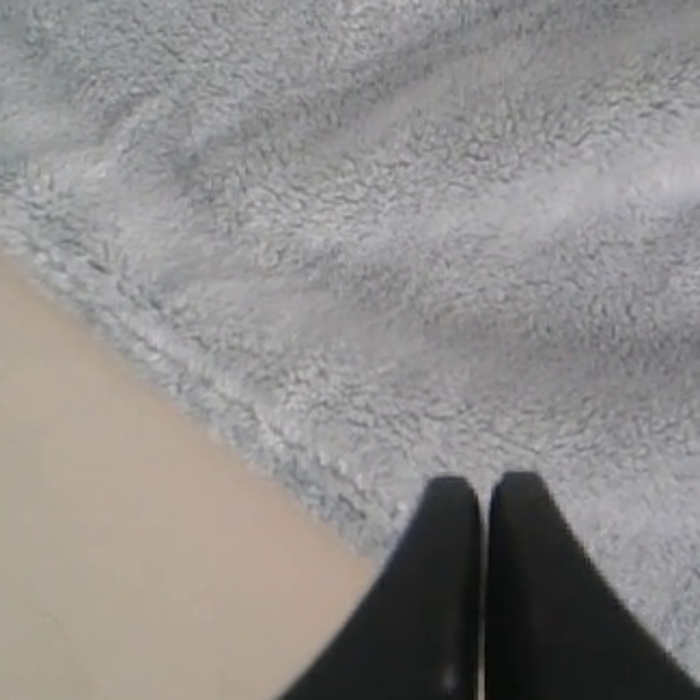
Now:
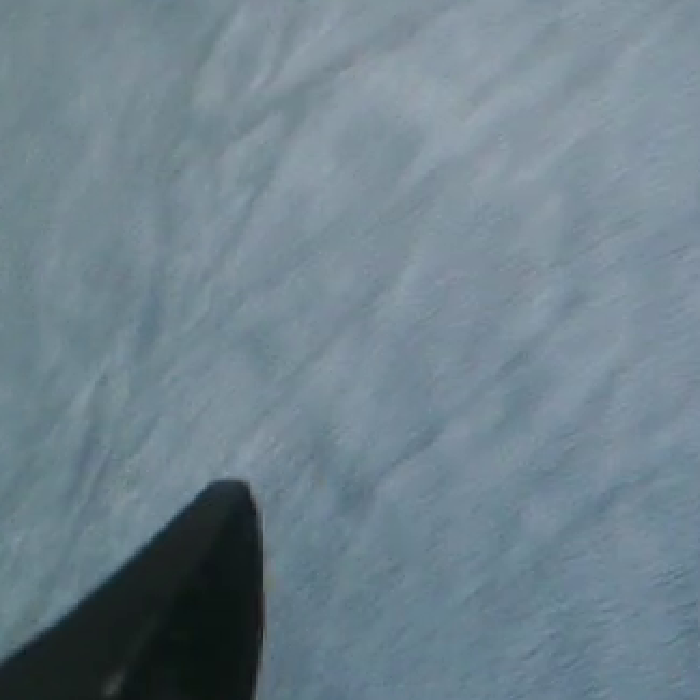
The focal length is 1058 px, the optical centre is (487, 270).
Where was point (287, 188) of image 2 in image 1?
out of view
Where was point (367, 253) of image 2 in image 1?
out of view
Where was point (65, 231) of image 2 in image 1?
out of view
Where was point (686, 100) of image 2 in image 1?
out of view
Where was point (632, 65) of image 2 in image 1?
out of view
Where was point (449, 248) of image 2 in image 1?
out of view
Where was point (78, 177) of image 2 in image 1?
out of view
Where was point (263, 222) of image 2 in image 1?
out of view
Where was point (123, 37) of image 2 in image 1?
out of view
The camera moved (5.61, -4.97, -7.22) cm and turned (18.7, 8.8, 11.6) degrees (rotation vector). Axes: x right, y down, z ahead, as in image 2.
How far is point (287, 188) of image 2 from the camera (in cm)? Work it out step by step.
Same point in image 1: out of view, so can't triangulate
Estimated depth: about 29.5 cm
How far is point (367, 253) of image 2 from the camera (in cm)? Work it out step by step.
Same point in image 1: out of view, so can't triangulate
Estimated depth: about 28.4 cm
